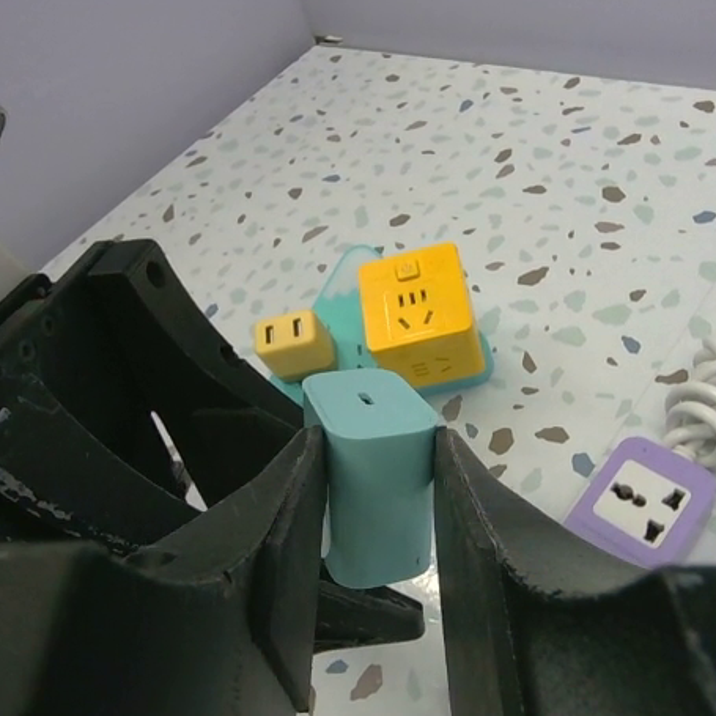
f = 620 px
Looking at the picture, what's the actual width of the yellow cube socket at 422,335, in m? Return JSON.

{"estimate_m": 0.058}

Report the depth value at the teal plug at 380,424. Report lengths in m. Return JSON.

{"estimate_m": 0.142}

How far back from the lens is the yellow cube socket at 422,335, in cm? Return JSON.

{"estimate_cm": 32.9}

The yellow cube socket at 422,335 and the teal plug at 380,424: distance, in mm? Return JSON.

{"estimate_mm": 191}

